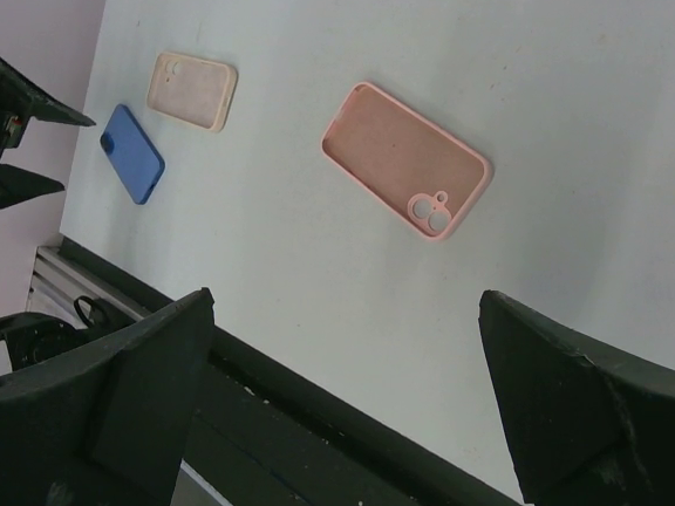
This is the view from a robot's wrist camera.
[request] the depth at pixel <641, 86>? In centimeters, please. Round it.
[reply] Roughly 28cm.
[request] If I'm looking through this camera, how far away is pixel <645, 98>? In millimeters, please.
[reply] Roughly 279mm from the viewpoint.
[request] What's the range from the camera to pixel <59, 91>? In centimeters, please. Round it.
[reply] Approximately 70cm.
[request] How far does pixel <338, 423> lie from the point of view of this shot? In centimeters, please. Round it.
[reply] 41cm.
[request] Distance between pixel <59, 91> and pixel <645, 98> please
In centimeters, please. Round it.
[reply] It's about 77cm.
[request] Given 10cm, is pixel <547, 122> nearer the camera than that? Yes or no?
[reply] No
